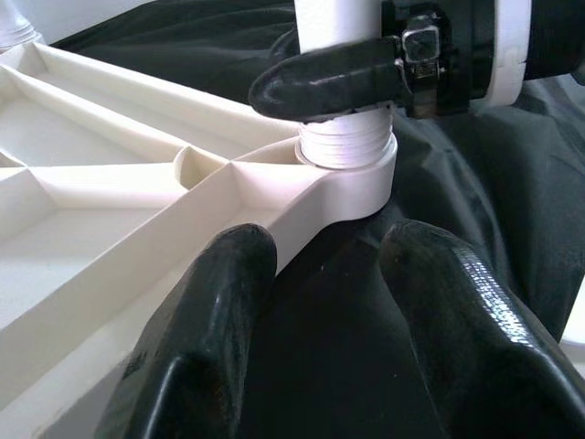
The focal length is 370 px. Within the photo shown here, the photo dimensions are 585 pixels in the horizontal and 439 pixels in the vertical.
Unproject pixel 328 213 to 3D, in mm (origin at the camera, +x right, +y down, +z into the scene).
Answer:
(15, -3, 167)

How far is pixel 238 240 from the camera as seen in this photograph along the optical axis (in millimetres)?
86

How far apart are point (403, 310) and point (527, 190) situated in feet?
0.45

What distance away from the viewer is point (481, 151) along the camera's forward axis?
8.10 inches

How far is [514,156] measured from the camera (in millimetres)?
197

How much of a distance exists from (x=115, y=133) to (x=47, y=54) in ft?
0.58

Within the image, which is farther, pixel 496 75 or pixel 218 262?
pixel 496 75

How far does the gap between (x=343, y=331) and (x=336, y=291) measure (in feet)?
0.07

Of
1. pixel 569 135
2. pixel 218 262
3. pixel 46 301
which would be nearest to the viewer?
pixel 218 262

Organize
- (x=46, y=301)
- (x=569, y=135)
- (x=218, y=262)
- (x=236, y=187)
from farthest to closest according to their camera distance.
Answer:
1. (x=569, y=135)
2. (x=236, y=187)
3. (x=46, y=301)
4. (x=218, y=262)

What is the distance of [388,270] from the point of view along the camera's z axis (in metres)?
0.09

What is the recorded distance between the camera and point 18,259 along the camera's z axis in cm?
16.5

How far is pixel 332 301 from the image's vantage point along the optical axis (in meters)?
0.15

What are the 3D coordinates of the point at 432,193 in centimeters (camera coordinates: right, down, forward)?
(6.9, -1.4, 18.6)

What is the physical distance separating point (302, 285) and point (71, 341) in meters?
0.09

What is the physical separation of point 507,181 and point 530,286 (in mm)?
60

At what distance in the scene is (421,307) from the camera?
74 millimetres

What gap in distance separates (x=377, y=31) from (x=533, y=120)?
14.4 cm

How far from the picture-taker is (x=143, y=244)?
125 millimetres

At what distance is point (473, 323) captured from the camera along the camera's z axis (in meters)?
0.06

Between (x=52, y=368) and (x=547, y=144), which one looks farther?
(x=547, y=144)

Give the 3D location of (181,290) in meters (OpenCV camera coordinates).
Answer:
(-0.021, 0.013, 0.069)

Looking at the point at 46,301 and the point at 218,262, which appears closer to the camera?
the point at 218,262
